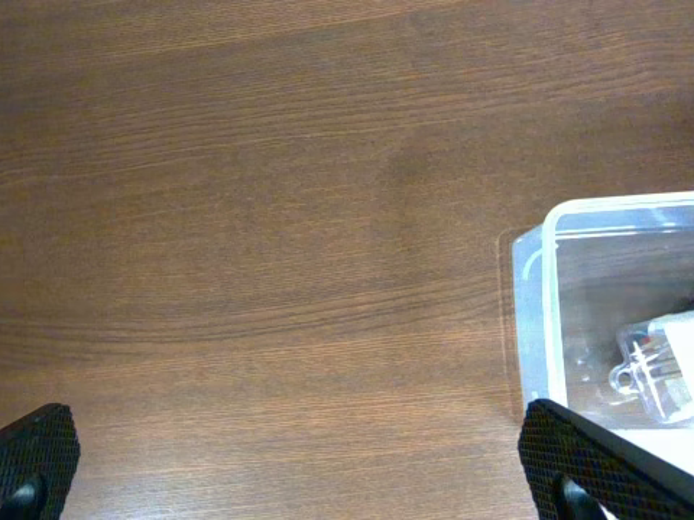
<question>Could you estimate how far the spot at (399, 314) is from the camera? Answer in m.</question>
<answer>It's 0.400 m away.</answer>
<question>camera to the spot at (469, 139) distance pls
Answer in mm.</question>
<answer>About 413 mm.</answer>
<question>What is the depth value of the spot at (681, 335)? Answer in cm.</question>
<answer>About 35.4 cm.</answer>
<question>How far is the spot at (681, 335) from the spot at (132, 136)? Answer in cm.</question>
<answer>Roughly 47.1 cm in a straight line.</answer>
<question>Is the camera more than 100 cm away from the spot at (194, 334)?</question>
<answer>No</answer>
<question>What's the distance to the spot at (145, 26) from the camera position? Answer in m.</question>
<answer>Its depth is about 0.428 m.</answer>
